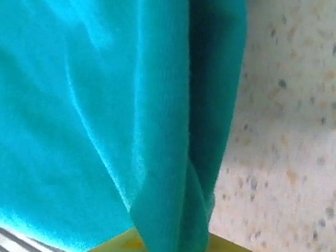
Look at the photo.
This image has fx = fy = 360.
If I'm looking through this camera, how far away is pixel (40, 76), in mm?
about 163 millimetres
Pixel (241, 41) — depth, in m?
about 0.098 metres
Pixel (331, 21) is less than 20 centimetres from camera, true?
yes
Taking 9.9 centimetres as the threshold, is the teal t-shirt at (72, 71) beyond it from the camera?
yes
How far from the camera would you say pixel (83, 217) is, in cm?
about 16.0 centimetres
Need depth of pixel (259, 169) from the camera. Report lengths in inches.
about 5.4 inches
